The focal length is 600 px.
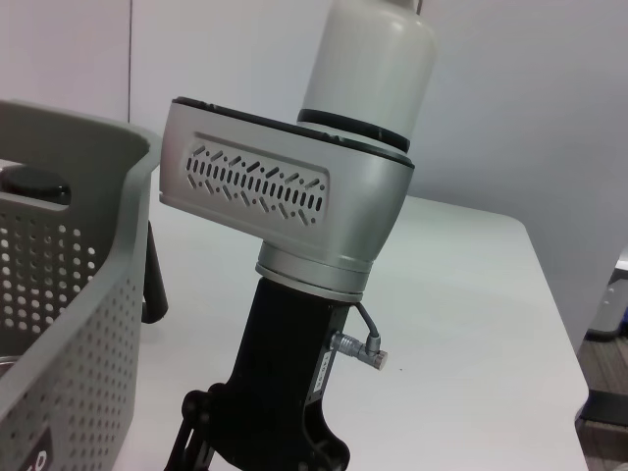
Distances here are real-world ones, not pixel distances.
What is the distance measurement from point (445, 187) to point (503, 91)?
0.15 meters

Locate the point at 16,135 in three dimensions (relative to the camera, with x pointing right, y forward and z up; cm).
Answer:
(-17.2, 35.8, 6.2)

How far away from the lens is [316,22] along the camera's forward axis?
0.80 meters

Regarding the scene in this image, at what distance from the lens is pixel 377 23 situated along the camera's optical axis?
0.21m

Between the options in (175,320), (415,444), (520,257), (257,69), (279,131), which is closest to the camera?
(279,131)

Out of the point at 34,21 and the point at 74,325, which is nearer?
the point at 74,325

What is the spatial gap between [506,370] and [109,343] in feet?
1.15

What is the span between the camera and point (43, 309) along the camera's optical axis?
1.320 ft

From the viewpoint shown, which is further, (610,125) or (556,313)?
(610,125)

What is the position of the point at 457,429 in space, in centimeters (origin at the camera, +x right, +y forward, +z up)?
(11.0, 44.0, -13.9)

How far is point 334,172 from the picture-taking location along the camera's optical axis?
210 mm

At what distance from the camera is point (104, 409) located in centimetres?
31.2

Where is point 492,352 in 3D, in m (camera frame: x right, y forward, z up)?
(0.164, 0.535, -0.101)

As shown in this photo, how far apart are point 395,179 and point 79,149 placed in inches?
8.65

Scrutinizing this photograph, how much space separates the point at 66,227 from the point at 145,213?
0.321 feet

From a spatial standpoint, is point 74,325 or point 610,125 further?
point 610,125

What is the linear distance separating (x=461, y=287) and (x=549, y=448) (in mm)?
222

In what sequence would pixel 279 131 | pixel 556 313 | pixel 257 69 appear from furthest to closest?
pixel 257 69, pixel 556 313, pixel 279 131

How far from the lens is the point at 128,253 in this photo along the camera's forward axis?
0.926ft

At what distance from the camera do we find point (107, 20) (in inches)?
30.51

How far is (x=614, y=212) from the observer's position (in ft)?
2.79

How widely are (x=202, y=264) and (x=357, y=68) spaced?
404mm

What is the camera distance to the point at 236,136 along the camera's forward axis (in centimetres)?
22.1
